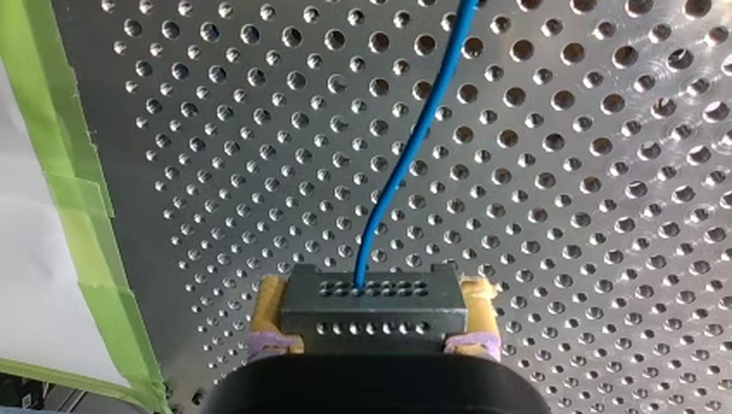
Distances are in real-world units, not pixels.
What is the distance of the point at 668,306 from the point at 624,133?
0.10 meters

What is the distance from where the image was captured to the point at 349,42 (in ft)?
0.75

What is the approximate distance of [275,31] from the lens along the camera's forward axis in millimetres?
234

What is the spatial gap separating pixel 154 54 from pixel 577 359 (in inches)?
11.39

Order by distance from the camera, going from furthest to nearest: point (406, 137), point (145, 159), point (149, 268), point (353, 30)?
point (149, 268) → point (145, 159) → point (406, 137) → point (353, 30)

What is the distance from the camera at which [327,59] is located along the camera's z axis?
23.6 cm

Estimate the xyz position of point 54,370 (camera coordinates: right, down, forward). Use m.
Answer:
(-0.280, 0.133, 0.465)

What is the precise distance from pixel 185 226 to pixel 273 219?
0.201ft

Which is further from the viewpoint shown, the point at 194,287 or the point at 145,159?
the point at 194,287

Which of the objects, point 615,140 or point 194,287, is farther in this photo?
point 194,287

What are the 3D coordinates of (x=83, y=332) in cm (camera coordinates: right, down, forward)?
(-22.4, 8.7, 41.2)

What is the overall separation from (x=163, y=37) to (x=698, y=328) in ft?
1.01

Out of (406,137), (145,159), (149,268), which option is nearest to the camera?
(406,137)

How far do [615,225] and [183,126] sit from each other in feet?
0.74

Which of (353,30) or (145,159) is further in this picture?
(145,159)

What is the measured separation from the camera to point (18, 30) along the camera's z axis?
0.26 meters

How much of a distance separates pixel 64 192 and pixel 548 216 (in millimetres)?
286

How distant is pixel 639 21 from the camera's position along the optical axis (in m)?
0.20

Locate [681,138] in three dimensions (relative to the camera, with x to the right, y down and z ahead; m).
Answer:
(0.133, -0.035, 0.222)

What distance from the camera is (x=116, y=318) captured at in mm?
390

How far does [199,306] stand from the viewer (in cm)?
36.0

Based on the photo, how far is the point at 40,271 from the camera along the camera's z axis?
379 mm

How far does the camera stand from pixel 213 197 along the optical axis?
299mm
